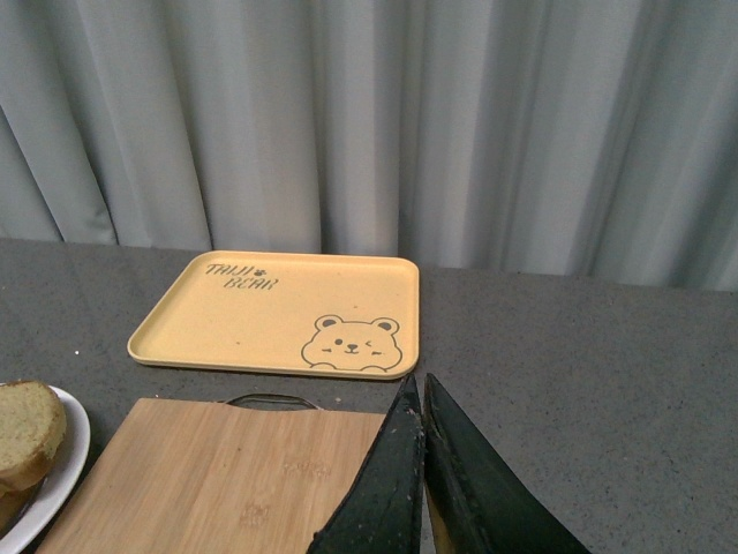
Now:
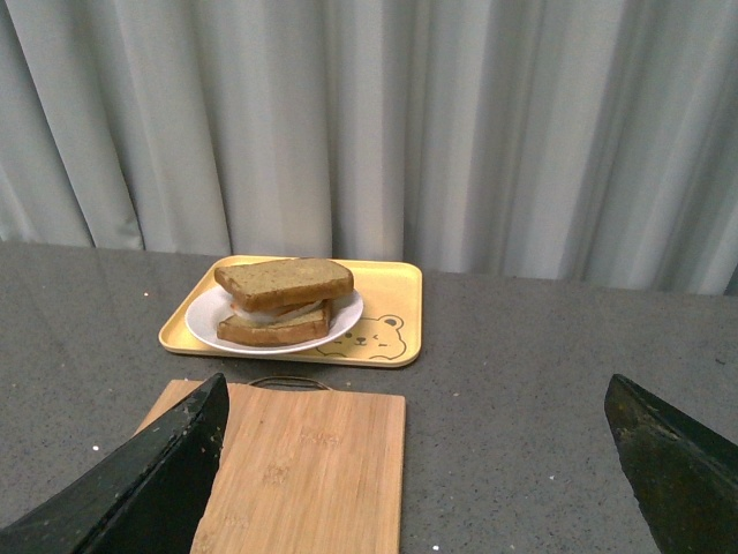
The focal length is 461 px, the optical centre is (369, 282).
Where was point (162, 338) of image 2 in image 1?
[130, 349]
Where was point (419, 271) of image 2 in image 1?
[415, 268]
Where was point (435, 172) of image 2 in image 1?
[433, 159]
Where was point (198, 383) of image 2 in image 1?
[169, 402]
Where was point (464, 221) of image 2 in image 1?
[464, 212]
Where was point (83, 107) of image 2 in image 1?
[39, 87]
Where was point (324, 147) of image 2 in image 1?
[311, 131]
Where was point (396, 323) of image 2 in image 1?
[391, 328]
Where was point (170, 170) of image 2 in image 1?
[140, 158]
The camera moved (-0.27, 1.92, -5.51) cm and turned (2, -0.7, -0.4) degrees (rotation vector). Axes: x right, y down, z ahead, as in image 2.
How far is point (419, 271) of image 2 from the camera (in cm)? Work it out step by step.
Match in image 1: (415, 268)
Lens distortion: small
With the camera's turn undone = (415, 268) rotated by (-2, 0.7, 0.4) degrees = (421, 284)
Parallax in y = 284 - 271 = 13 px
Pixels from centre = 284 - 282 = 2 px
Depth = (focal length · move down - pixels from centre · move ahead) / parallax = (461 · 1.92 - 2 · (-5.51)) / 13 = (885.12 - (-11.02)) / 13 = 896.14 / 13 = 68.9 cm
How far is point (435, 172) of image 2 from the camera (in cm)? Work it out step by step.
Match in image 1: (433, 159)
Lens distortion: small
With the camera's turn undone = (433, 159) rotated by (-2, 0.7, 0.4) degrees = (439, 176)
Parallax in x = 439 - 435 = 4 px, too small to triangulate
Depth by eye ≈ 66.4 cm
